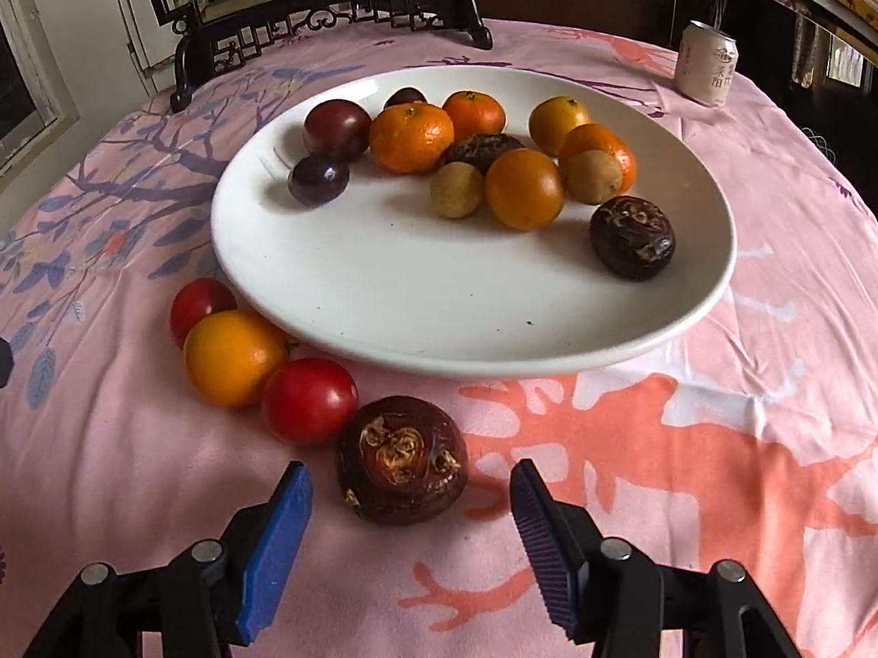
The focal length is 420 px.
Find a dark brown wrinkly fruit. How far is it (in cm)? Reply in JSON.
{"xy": [400, 468], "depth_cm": 11.5}
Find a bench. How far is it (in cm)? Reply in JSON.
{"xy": [329, 21], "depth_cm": 38.4}
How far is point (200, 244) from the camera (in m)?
0.21
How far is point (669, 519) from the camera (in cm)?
11.3
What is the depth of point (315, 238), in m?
0.19
